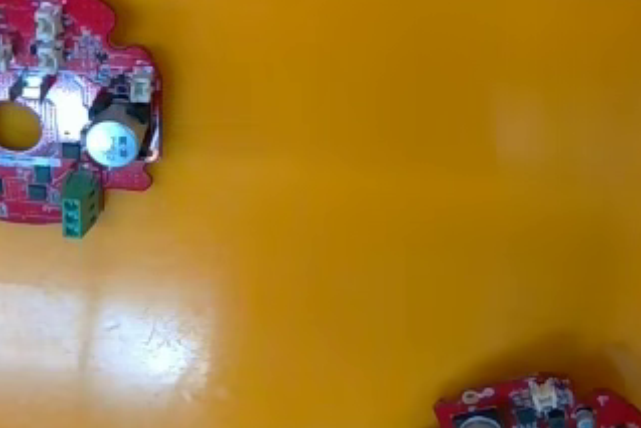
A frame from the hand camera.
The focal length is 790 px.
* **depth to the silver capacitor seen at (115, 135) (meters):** 0.226
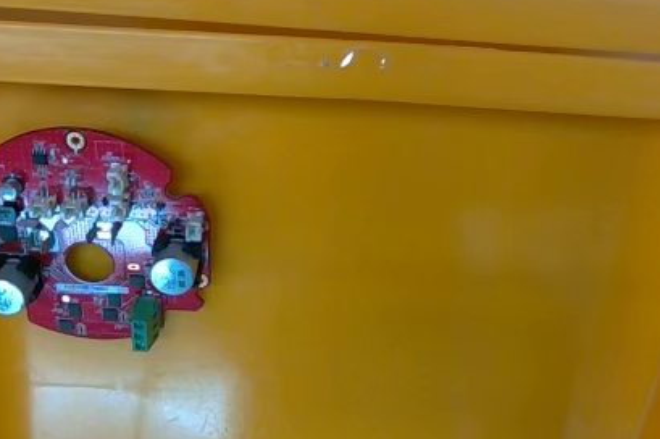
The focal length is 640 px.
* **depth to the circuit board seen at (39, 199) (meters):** 0.226
